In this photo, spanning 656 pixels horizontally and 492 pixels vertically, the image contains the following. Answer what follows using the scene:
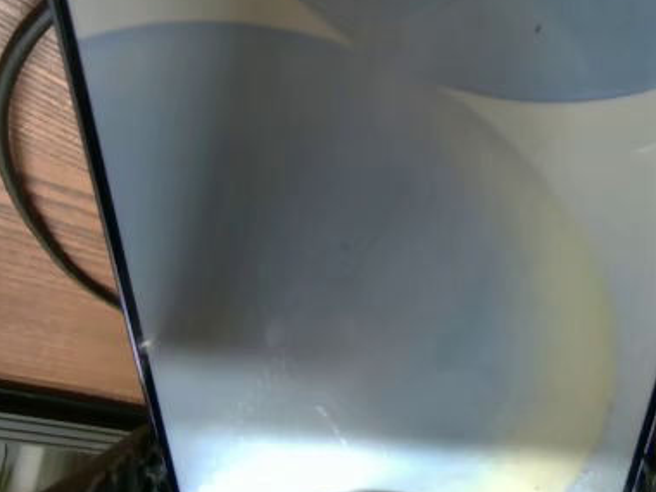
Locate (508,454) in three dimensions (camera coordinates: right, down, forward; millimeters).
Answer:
(27, 31, 79)

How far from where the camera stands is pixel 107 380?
1.185ft

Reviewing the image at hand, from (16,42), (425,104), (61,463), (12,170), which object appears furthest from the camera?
(61,463)

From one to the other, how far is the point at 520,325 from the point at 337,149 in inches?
1.28

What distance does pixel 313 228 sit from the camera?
0.071m

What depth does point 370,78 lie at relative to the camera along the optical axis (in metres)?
0.062

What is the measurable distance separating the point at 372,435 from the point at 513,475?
22 mm

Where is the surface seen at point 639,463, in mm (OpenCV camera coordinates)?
(46, 32, 77)

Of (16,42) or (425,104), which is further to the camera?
(16,42)

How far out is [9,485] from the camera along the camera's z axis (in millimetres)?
375

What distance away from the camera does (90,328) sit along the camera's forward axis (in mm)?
302

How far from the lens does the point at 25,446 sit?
378 mm

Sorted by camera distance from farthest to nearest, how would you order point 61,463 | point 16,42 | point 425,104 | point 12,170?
point 61,463 > point 12,170 > point 16,42 > point 425,104

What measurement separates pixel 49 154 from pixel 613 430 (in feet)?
0.609

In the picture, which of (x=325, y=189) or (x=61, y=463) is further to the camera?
(x=61, y=463)

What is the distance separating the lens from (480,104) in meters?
0.060

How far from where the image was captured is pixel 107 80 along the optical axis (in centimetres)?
6.8

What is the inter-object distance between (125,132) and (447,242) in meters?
0.041

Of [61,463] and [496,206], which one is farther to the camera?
[61,463]

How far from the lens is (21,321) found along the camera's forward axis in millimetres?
293

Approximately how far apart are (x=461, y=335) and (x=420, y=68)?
3.5 centimetres

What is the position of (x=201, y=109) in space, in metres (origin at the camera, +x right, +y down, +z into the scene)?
(-0.014, -0.016, 0.068)

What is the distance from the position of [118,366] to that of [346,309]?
302 millimetres
